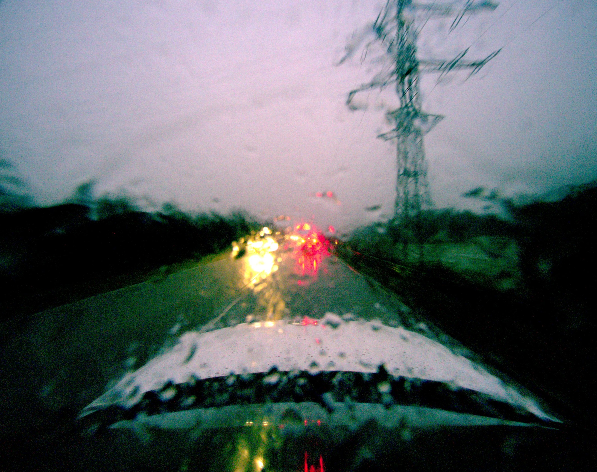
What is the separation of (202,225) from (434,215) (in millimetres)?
27381

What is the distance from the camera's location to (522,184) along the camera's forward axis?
4829 mm

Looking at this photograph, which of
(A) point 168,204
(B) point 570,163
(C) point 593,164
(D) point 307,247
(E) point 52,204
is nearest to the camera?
(C) point 593,164

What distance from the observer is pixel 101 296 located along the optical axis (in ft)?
19.6

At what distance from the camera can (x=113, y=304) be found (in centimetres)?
524

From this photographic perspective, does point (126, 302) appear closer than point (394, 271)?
Yes

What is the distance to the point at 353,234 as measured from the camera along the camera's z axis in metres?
15.6

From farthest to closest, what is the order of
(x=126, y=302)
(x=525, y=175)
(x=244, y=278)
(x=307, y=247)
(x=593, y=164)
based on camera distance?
(x=307, y=247)
(x=244, y=278)
(x=126, y=302)
(x=525, y=175)
(x=593, y=164)

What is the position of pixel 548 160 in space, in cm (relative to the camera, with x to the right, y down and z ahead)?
(480, -144, 435)

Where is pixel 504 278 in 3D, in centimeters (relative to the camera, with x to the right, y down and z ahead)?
(471, 100, 521)

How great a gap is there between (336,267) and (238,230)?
2031 centimetres

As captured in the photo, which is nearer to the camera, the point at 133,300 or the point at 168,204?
the point at 133,300

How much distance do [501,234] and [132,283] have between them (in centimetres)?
1067

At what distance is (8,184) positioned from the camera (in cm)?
1092

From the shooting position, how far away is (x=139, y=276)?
8869mm

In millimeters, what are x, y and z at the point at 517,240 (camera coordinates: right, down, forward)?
(4744, 115, 4935)

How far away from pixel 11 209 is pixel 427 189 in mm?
28573

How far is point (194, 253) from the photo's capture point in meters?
20.4

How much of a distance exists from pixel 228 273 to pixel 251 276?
1392 mm

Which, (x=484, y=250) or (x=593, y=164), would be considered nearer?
(x=593, y=164)

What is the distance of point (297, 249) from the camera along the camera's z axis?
21855 millimetres

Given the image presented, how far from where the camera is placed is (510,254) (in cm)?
491

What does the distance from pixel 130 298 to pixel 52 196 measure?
28.1ft
